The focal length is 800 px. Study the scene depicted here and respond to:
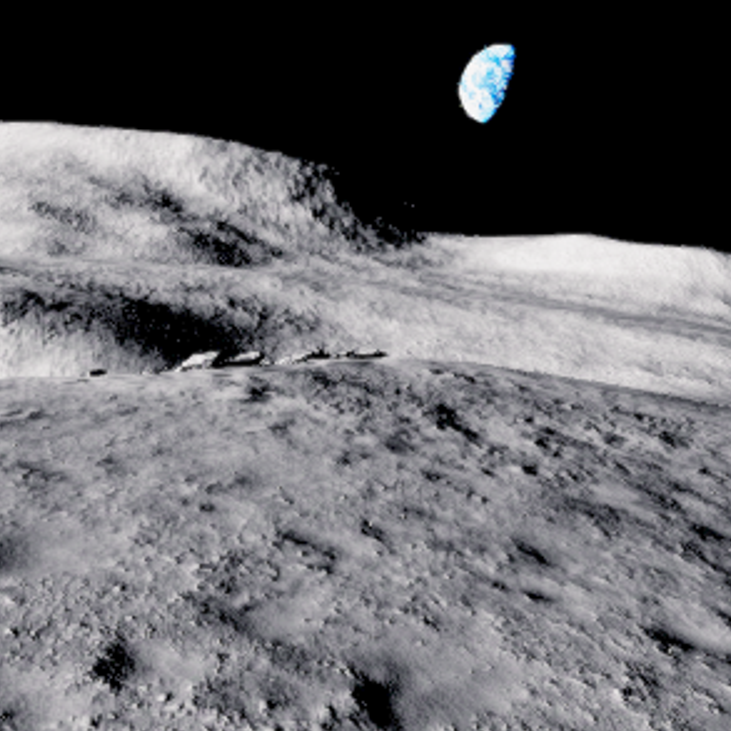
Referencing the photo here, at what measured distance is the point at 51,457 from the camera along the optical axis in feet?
36.8

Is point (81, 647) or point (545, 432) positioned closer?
point (81, 647)

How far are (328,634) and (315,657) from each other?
0.42m

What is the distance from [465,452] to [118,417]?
6.18 m

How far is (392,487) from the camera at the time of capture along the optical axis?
37.3 feet

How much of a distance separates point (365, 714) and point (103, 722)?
1714 mm

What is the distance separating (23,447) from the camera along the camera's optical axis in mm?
11604

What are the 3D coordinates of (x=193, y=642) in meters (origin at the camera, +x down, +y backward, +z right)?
(2.22, -6.10, -1.35)

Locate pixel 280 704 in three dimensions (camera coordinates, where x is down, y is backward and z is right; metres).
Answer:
(2.38, -5.28, -0.59)

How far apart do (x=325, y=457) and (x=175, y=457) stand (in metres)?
2.35

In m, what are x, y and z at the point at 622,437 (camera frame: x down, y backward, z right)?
(1.74, -17.63, 5.80)

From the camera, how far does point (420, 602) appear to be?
7292 millimetres

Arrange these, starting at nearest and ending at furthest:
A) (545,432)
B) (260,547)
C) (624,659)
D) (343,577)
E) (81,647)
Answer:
(81,647), (624,659), (343,577), (260,547), (545,432)

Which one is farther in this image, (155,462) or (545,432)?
(545,432)

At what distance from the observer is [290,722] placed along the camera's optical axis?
507 centimetres

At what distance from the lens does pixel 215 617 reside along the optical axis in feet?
21.6

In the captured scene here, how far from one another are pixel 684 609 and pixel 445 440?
7811 millimetres

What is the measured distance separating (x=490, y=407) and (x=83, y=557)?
44.9ft

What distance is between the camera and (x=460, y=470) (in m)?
12.9

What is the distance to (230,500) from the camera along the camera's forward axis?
10010mm

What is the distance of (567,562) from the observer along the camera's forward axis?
348 inches

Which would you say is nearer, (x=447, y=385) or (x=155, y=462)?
(x=155, y=462)

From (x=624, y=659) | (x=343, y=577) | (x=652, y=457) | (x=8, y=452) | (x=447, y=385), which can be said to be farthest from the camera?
(x=447, y=385)
